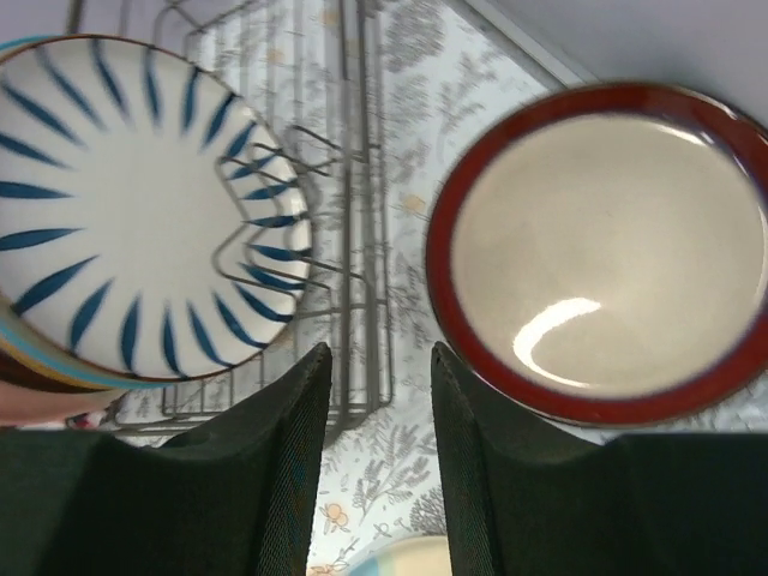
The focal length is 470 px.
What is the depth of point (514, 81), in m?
0.326
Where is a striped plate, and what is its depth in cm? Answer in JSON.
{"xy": [126, 186], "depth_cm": 25.6}
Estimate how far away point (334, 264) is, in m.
0.352
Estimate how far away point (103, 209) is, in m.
0.244
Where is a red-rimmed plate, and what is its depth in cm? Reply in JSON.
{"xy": [598, 234], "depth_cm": 28.2}
